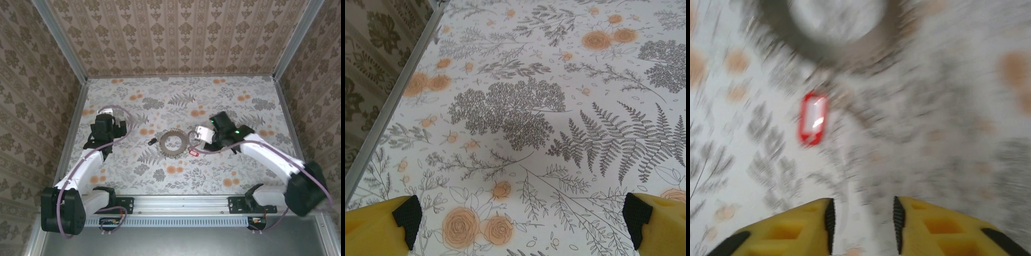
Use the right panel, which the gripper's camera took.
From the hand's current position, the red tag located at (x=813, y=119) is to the left.
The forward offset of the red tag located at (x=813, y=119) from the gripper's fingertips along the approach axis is 10.4 centimetres.
